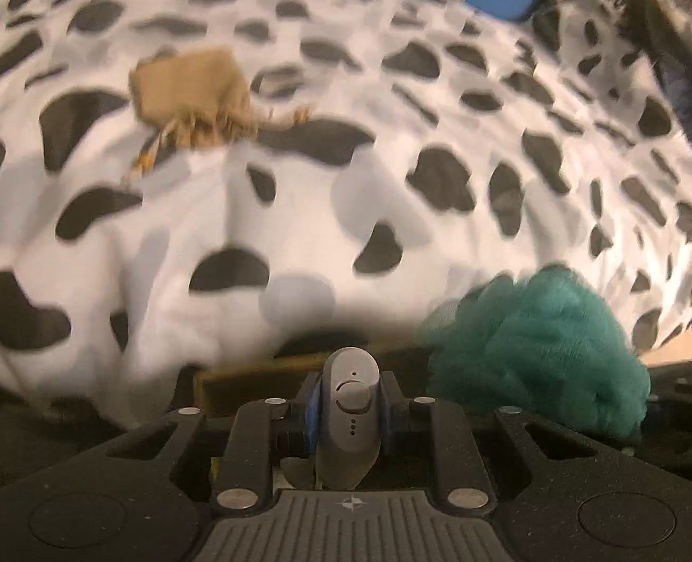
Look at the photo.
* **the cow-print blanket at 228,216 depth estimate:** 9.5 inches
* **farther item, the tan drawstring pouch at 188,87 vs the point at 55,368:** The tan drawstring pouch at 188,87
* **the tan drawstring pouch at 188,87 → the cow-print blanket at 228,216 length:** 5.4 inches
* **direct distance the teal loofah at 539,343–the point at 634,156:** 20.7 inches
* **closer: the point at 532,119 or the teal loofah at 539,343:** The teal loofah at 539,343
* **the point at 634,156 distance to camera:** 18.1 inches
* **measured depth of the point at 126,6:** 12.1 inches
